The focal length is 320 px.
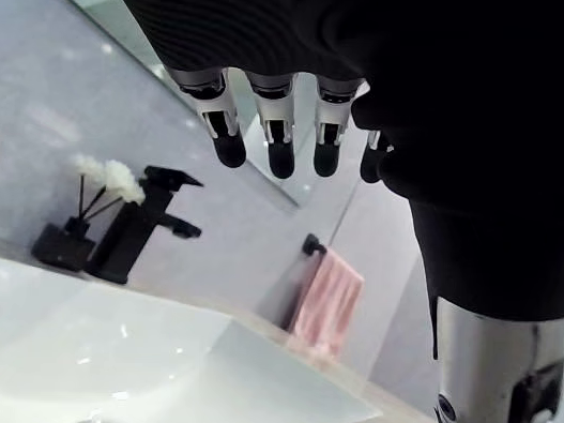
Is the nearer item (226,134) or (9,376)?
(226,134)

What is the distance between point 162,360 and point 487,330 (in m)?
0.457

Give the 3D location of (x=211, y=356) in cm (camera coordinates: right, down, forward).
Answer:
(-11.2, 23.1, 50.0)

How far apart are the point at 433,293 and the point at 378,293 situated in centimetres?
135.9

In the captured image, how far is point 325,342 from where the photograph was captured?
91.1 cm

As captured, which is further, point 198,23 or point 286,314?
point 286,314

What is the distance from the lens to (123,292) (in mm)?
396

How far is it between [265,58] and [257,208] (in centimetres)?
61.0

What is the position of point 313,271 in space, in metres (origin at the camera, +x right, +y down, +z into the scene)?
(0.088, 0.168, 0.874)

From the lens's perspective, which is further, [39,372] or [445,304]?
[39,372]

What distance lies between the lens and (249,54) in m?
0.083

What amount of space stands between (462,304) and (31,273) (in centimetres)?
37.9

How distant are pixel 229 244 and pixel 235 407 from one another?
30.7 centimetres

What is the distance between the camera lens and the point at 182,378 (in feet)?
1.484

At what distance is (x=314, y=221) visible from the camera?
850 mm

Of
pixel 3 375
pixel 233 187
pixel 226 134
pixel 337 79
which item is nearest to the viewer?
pixel 337 79

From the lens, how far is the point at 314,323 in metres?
0.883

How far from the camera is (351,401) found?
395mm

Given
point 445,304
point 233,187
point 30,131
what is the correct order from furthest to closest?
point 233,187
point 30,131
point 445,304

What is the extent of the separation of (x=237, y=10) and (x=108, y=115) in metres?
0.451

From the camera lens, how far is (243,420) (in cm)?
40.3

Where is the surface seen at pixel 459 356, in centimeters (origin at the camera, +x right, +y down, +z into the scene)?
(4.0, 3.3, 6.7)

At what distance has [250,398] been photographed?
0.434 meters
